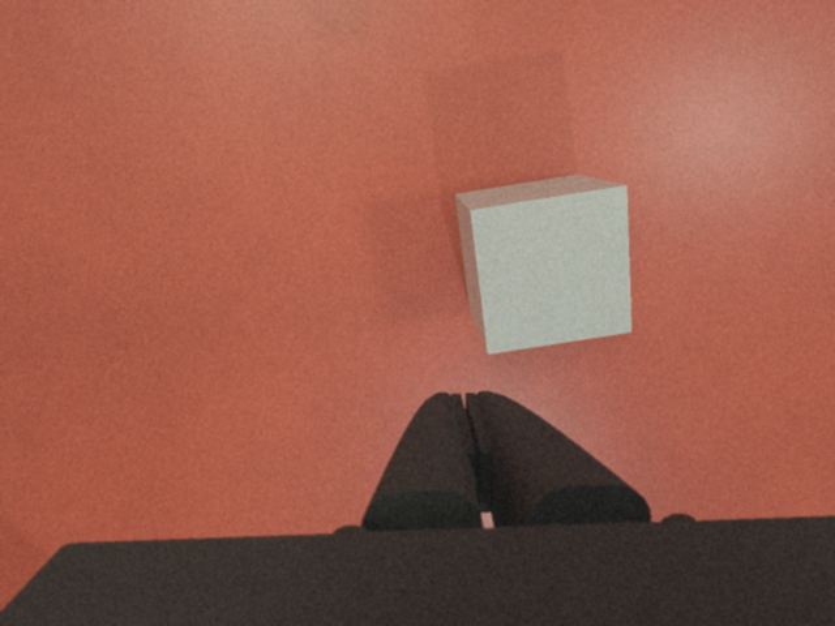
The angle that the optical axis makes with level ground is 72 deg.
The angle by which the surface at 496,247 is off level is 0 deg.
